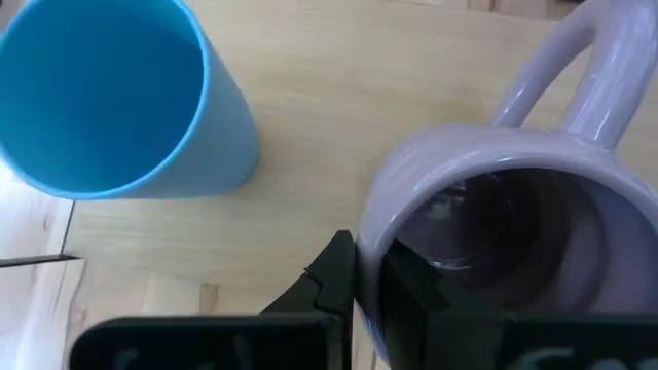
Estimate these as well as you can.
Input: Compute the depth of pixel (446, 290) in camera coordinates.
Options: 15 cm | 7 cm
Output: 7 cm
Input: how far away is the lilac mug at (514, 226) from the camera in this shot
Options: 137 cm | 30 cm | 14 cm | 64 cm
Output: 14 cm
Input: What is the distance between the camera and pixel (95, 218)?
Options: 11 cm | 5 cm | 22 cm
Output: 22 cm
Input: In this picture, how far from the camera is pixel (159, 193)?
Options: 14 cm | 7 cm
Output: 14 cm
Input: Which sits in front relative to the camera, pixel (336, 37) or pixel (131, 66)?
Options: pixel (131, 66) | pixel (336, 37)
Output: pixel (131, 66)
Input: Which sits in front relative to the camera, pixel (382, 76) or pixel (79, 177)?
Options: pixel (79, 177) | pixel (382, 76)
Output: pixel (79, 177)
